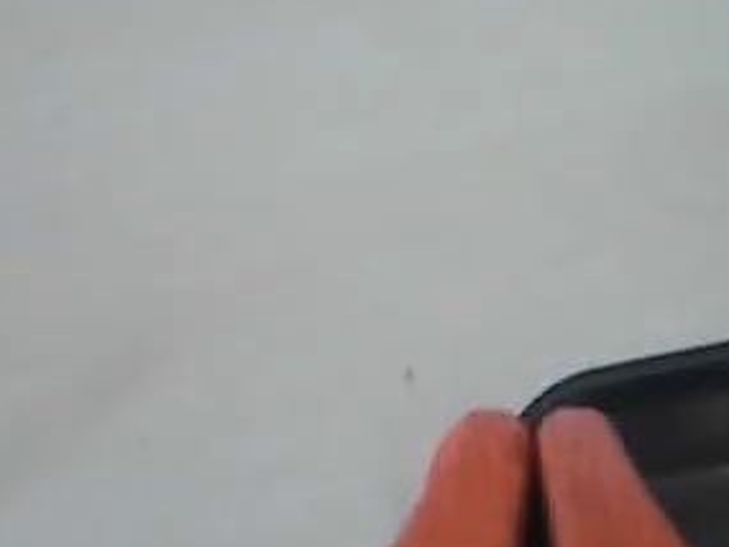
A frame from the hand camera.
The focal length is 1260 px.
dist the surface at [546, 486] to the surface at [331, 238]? 39.5 centimetres
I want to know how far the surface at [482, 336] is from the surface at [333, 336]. 5.5 centimetres
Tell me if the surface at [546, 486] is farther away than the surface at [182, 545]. no
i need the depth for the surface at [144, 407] 46.9 centimetres
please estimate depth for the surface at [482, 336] 46.8 centimetres
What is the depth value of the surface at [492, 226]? 48.9 centimetres
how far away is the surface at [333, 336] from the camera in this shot 47.4 centimetres
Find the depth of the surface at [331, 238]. 49.3 centimetres
